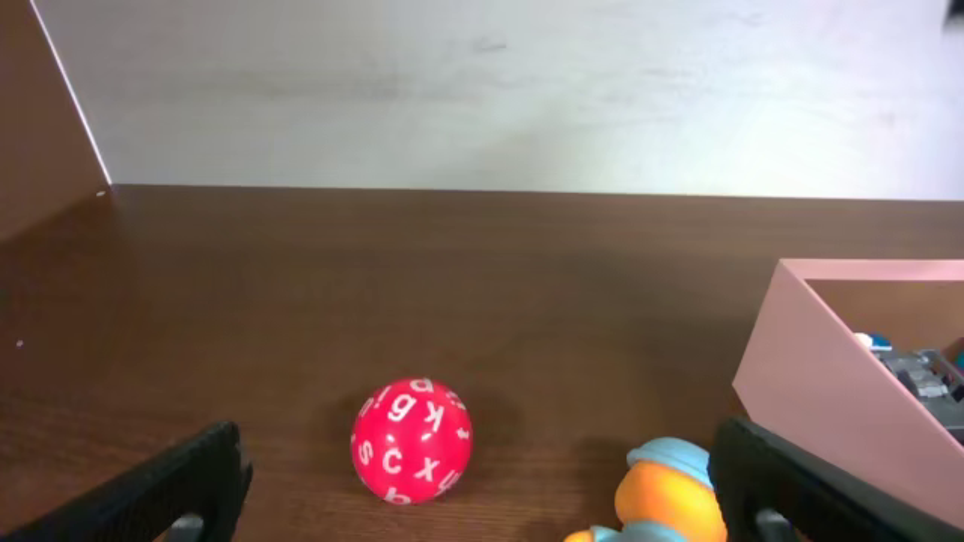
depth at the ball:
9.0in
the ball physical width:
2.3in
